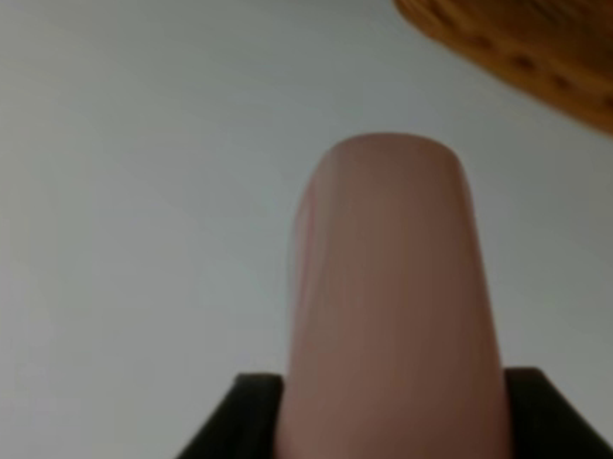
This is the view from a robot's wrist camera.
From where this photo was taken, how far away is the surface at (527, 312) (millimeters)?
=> 322
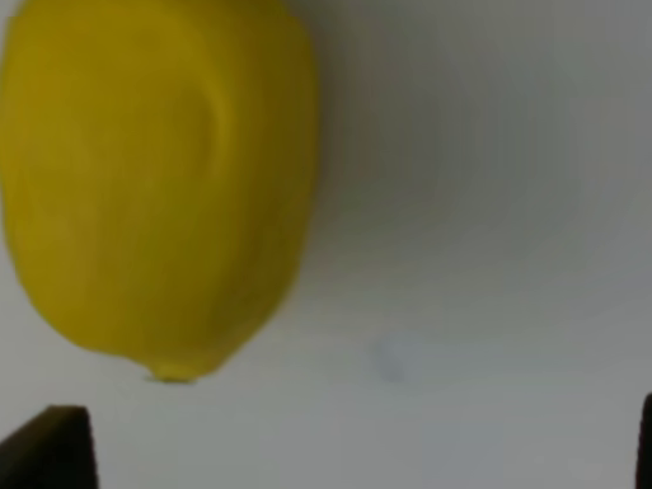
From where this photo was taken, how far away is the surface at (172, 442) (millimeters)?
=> 217
